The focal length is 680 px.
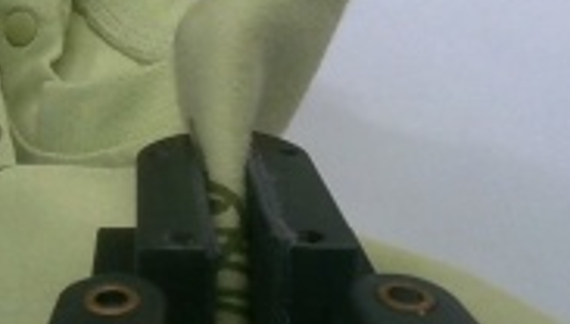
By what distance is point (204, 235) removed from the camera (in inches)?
3.16

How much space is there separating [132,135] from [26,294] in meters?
0.067

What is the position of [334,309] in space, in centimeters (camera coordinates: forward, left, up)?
(7.8, -0.5, -1.6)

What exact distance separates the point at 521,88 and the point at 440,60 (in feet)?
0.104

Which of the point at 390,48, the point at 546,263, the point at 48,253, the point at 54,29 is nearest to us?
the point at 48,253

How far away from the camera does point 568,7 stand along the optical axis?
29.5 cm

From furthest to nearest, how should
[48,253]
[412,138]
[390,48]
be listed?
[390,48], [412,138], [48,253]

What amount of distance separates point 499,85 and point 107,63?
5.92 inches

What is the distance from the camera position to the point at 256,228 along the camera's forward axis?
0.088 meters

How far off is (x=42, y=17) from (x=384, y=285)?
135 millimetres

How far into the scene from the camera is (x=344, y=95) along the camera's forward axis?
0.876ft

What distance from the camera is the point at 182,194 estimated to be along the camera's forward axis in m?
0.090

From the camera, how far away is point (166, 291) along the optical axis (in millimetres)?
77

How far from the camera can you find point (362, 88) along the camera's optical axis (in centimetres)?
26.9

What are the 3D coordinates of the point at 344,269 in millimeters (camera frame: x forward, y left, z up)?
(79, -6, -12)

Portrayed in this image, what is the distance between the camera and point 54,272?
104 mm

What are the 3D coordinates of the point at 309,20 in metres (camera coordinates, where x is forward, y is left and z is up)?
(0.150, -0.005, 0.031)

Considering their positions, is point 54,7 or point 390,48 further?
point 390,48

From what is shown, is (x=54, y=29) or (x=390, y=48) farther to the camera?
(x=390, y=48)

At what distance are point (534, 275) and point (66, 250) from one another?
143 millimetres

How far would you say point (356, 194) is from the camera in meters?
0.231

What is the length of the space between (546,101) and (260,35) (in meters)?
0.159

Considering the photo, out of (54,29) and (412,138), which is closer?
(54,29)
